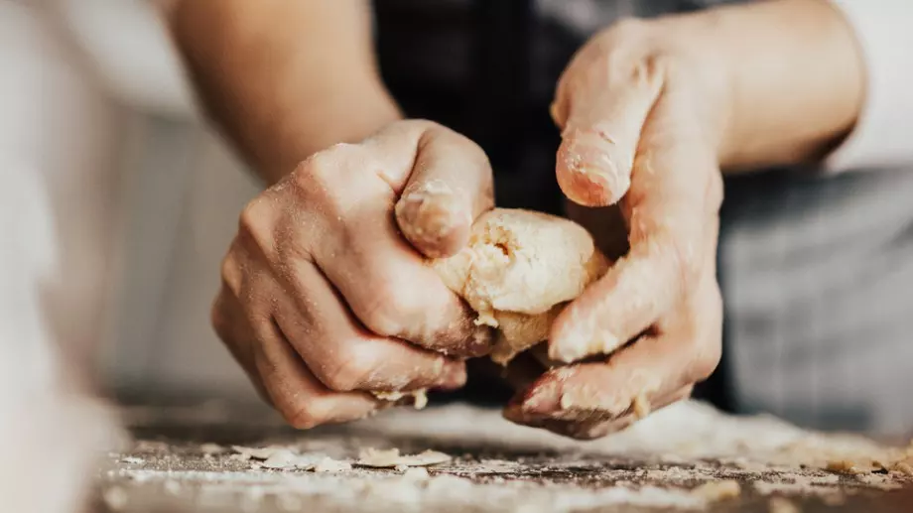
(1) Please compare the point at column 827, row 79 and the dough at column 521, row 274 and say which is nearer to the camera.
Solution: the dough at column 521, row 274
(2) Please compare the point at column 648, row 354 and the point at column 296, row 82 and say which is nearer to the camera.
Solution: the point at column 648, row 354
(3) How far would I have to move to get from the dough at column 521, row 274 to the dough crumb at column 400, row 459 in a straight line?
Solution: about 0.059 m
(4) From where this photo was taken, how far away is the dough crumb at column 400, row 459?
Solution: about 0.273 m
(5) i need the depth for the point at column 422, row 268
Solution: about 0.261 m
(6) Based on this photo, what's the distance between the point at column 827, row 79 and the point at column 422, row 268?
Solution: about 0.190 m
